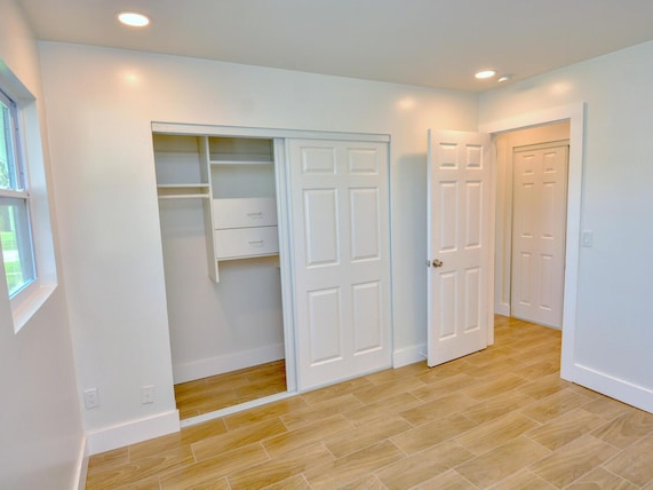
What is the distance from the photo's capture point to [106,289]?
2303mm

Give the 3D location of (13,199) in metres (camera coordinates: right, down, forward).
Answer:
(-1.38, -0.20, 1.71)

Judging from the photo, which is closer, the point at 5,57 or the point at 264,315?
the point at 5,57

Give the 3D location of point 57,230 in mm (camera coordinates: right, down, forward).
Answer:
(-1486, -79, 2141)

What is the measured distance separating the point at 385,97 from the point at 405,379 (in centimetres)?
229

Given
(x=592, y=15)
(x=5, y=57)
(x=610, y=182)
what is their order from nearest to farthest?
(x=5, y=57) < (x=592, y=15) < (x=610, y=182)

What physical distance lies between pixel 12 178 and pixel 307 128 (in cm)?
175

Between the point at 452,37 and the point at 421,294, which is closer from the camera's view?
the point at 452,37

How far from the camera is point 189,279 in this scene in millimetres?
3212

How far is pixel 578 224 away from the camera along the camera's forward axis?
9.54ft

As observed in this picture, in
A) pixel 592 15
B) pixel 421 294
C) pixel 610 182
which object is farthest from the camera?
pixel 421 294

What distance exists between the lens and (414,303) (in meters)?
3.48

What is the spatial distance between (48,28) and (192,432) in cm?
244

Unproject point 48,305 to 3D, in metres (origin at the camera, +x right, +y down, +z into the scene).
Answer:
(-1.27, 0.27, 1.77)

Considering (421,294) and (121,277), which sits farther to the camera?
(421,294)

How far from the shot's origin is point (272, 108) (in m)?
2.69

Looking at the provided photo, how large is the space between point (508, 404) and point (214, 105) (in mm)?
2852

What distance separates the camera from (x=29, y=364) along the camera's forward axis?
1401 millimetres

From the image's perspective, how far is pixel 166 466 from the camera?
2212mm

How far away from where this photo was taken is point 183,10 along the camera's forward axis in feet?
6.05

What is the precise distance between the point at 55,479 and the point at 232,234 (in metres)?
1.85

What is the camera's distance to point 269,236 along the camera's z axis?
3204 mm

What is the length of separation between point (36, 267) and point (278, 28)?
174 cm
